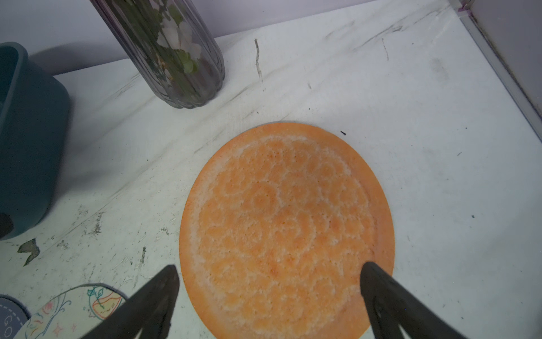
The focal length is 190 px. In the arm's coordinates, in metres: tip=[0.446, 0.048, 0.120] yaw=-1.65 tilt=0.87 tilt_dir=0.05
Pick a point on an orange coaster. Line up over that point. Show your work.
Orange coaster: at (286, 221)
Where the gripper would land: (284, 264)
Gap right in the picture ≈ 0.003 m
Gap up in the picture ≈ 0.037 m
Picture right, in the arm's axes = (cos(yaw), sin(yaw)) = (cos(-1.65), sin(-1.65)) = (-0.079, -0.997)
Picture up, in the arm's axes = (-sin(yaw), cos(yaw)) = (0.997, -0.079)
Move = gap right * picture right + gap up * picture up = 0.003 * (-0.079, -0.997) + 0.037 * (0.997, -0.079) = (0.037, -0.006) m
Goal = tip + move = (0.446, 0.048) + (0.037, -0.006) = (0.483, 0.042) m
Length of the move = sqrt(0.037^2 + (-0.006)^2) = 0.037 m
Already lined up (within 0.02 m)? 0.037 >= 0.02, so no
